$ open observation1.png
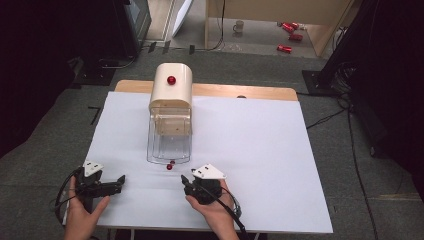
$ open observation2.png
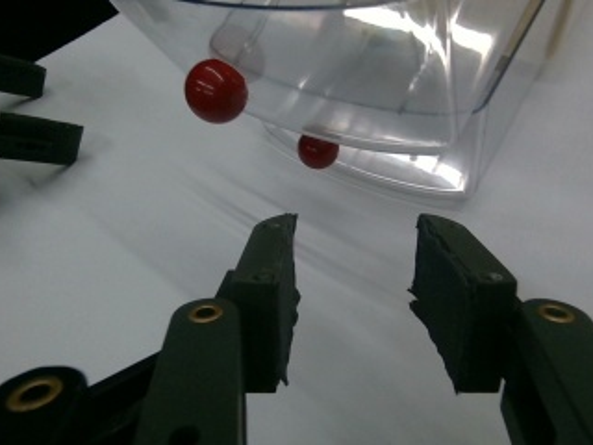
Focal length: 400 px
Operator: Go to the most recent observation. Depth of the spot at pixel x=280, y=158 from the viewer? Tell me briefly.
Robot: I'd say 8.4 inches.
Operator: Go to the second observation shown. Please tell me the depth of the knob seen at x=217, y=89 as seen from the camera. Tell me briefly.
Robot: It's 4.4 inches away.
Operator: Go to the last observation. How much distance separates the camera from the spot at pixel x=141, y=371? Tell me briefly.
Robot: It's roughly 2.6 inches from the lens.
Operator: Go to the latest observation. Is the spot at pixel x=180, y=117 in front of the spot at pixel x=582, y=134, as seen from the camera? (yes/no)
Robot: no
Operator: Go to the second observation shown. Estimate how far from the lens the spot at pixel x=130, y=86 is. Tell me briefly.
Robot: The spot at pixel x=130, y=86 sits about 11.5 inches away.
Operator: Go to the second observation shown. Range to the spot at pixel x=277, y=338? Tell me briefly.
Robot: 2.9 inches from the camera.
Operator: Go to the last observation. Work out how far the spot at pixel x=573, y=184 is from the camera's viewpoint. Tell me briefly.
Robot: Its depth is about 6.5 inches.
